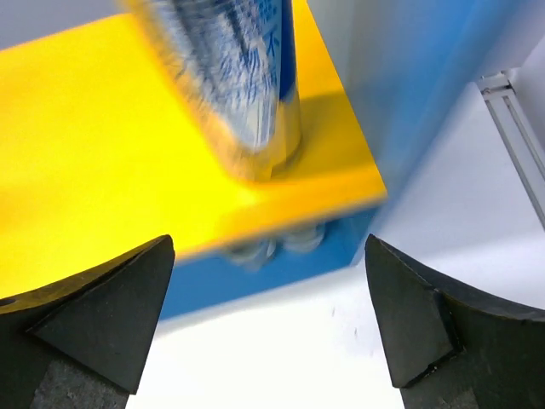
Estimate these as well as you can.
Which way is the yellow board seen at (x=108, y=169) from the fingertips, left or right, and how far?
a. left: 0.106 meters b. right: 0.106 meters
a
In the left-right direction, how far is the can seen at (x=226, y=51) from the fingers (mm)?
left: 13 millimeters
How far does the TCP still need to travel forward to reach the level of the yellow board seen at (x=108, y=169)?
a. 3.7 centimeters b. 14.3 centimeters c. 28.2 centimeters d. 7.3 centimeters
d
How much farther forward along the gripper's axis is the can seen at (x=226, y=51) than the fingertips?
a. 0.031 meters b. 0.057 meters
a
